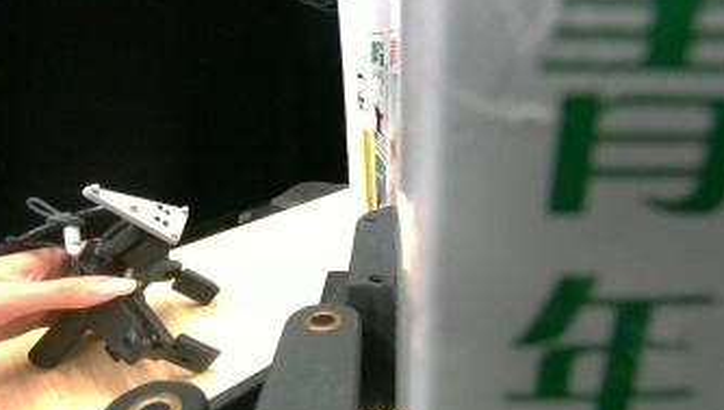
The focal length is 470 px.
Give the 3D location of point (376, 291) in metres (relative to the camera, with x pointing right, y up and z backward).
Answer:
(0.003, -0.017, -0.090)

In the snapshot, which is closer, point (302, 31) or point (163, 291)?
point (163, 291)

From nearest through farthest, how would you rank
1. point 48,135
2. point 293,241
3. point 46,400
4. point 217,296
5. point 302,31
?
point 46,400
point 217,296
point 293,241
point 48,135
point 302,31

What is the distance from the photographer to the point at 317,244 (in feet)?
1.92

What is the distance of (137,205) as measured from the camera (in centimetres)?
36.1

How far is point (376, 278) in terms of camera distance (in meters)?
0.09

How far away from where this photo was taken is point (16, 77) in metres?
1.13

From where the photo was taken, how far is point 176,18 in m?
1.32

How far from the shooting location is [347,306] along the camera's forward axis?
0.09 m

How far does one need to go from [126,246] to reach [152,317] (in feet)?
0.19

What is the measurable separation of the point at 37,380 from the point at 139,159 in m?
1.10

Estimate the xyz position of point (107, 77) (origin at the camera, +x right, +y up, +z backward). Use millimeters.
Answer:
(-646, 326, -1255)

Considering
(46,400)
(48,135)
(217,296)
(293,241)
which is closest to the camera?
(46,400)

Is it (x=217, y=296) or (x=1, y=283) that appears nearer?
(x=1, y=283)

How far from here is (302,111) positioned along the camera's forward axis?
67.50 inches

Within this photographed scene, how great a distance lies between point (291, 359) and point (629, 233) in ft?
0.17

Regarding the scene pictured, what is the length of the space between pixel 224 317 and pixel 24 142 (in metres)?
1.02

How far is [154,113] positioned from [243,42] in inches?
13.42

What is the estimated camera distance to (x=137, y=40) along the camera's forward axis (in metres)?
1.27

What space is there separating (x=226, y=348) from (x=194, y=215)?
126.1 cm

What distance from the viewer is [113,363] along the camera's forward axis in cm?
40.8

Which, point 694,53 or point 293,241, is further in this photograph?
point 293,241

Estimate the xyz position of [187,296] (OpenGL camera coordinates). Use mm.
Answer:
(-165, -87, -461)
